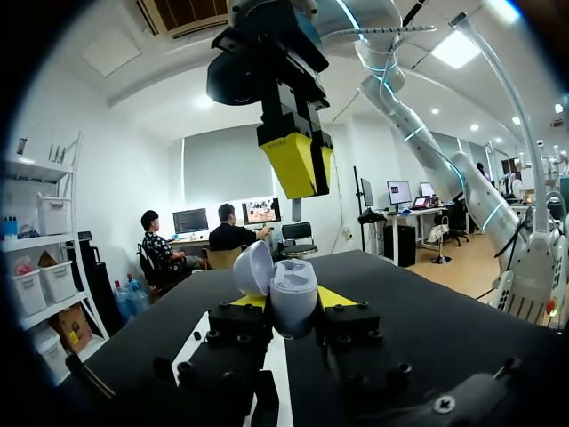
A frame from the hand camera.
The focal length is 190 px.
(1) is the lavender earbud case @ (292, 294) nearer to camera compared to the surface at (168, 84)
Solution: yes
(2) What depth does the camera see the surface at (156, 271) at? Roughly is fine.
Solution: Maybe 1.5 m.
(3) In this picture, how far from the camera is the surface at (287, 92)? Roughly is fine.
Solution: That's 0.1 m.
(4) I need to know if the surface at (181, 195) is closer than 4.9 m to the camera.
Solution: yes
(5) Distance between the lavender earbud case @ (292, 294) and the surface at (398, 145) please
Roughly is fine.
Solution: Around 3.7 m.
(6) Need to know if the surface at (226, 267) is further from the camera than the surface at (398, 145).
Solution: no
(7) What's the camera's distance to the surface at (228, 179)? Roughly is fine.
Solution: Maybe 2.8 m.
